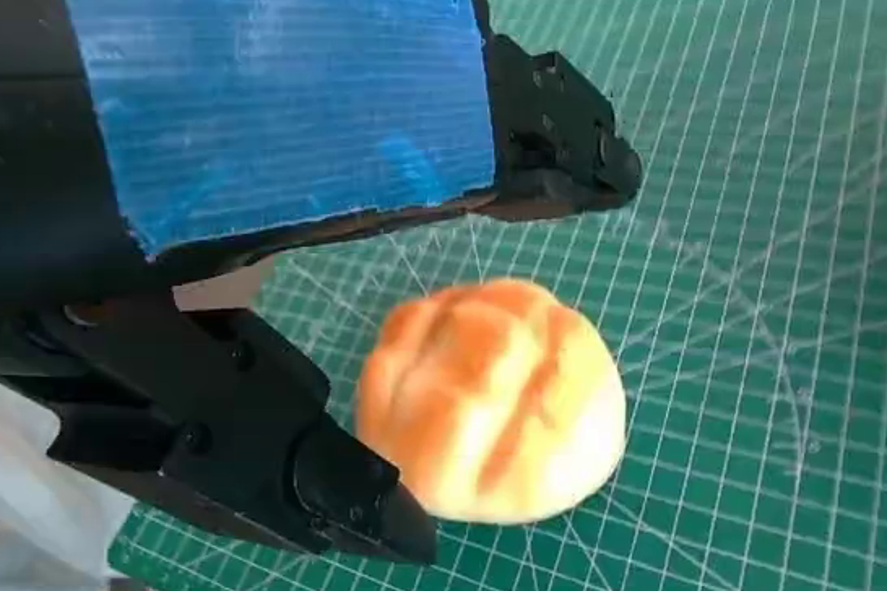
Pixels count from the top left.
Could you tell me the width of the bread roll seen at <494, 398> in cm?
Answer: approx. 7.6 centimetres
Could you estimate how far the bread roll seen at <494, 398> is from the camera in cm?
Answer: approx. 16.7 centimetres
